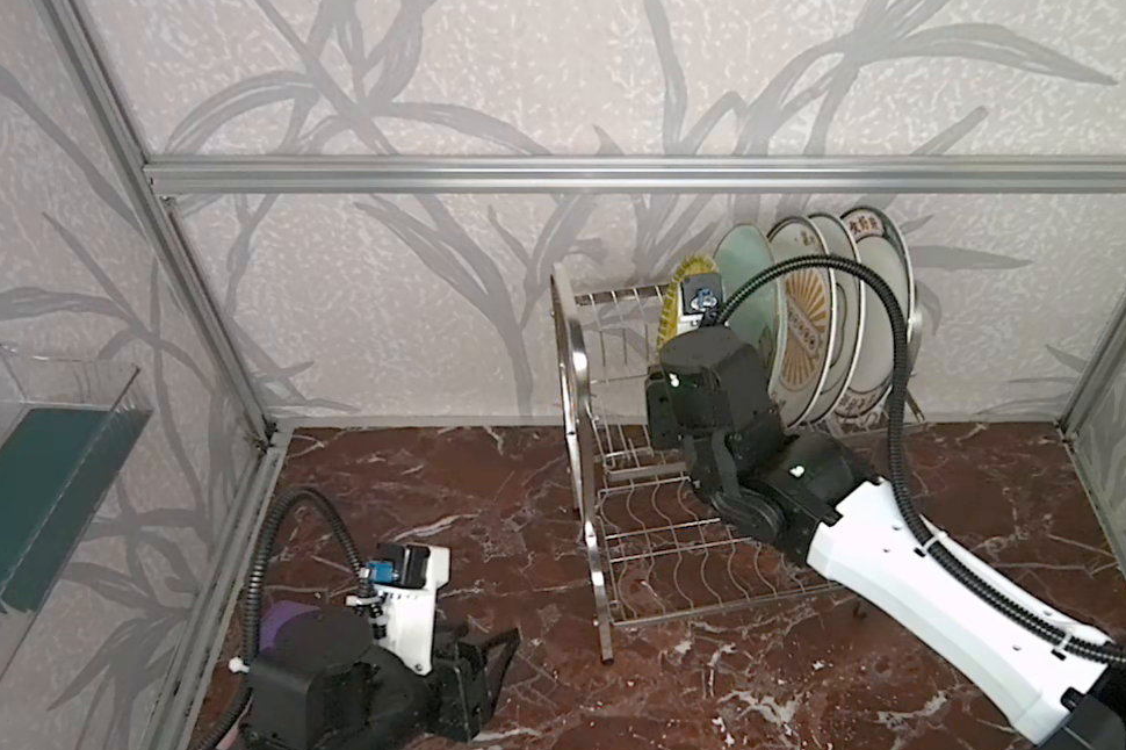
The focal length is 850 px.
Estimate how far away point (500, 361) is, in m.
1.21
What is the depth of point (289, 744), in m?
0.50
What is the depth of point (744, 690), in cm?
97.1
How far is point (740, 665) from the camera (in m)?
1.00
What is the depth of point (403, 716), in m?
0.59
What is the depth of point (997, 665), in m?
0.51
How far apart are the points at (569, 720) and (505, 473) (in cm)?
38.1
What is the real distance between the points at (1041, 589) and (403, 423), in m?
0.89
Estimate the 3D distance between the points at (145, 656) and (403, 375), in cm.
48.8
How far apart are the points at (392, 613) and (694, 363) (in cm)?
27.3
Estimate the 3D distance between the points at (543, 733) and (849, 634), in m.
0.38
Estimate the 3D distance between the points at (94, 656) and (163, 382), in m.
0.34
